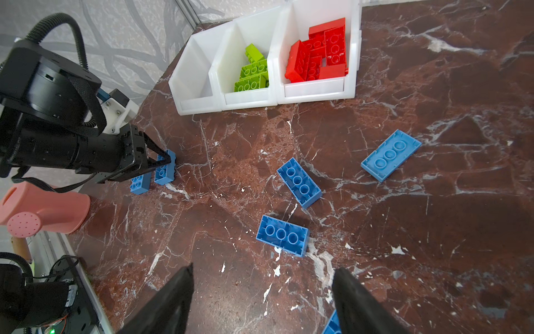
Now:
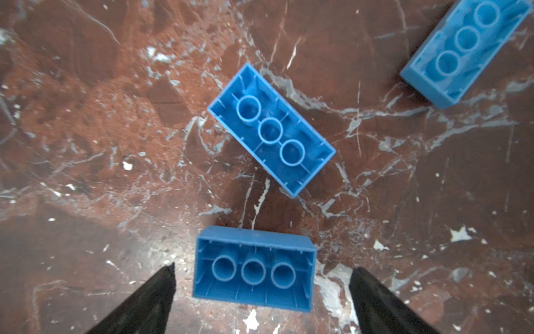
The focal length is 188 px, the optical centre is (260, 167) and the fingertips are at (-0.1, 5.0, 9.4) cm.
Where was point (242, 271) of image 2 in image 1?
[276, 233]
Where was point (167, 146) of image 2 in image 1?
[259, 184]
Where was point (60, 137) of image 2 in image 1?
[223, 177]
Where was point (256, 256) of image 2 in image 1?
[282, 228]
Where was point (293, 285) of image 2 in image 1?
[296, 243]
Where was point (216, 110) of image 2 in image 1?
[279, 171]
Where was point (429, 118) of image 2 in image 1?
[378, 186]
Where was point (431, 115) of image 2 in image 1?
[379, 185]
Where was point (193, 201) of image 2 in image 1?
[263, 207]
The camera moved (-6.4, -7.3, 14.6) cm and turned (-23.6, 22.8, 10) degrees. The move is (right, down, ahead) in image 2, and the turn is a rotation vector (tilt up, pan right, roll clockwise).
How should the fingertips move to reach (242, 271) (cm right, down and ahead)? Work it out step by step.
Match in image 1: (276, 233)
Lens distortion: small
Corrected for the turn = (276, 233) rotated by (23.6, -22.8, -10) degrees = (204, 156)
Parallax in y = 156 - 271 = -115 px
Pixels from centre = 156 - 167 = -11 px
Depth = (focal length · move down - pixels from centre · move ahead) / parallax = (188 · (-7.3) - (-11) · 14.6) / (-115) = (-1372.4 - (-160.6)) / (-115) = -1211.8 / (-115) = 10.5 cm
Right of the camera ≈ -1.0 cm
Down from the camera ≈ 5.4 cm
From the fingertips = (right, down, depth) - fingertips = (-1.0, 5.4, 10.5) - (-0.1, 5.0, 9.4) = (-0.9, 0.4, 1.1) cm
Between the fingers? maybe
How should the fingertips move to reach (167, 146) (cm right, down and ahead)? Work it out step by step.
Match in image 1: (259, 184)
Lens distortion: small, but non-square pixels can throw off triangulation
Estimated depth ≈ 12.5 cm
Right of the camera = (x - centre x) · depth / focal length = (167 - 260) · 12.5 / 188 = -6.2 cm
Down from the camera = (y - centre y) · depth / focal length = (146 - 167) · 12.5 / 188 = -1.4 cm
From the fingertips = (right, down, depth) - fingertips = (-6.2, -1.4, 12.5) - (-0.1, 5.0, 9.4) = (-6.1, -6.4, 3.1) cm
Between the fingers? no
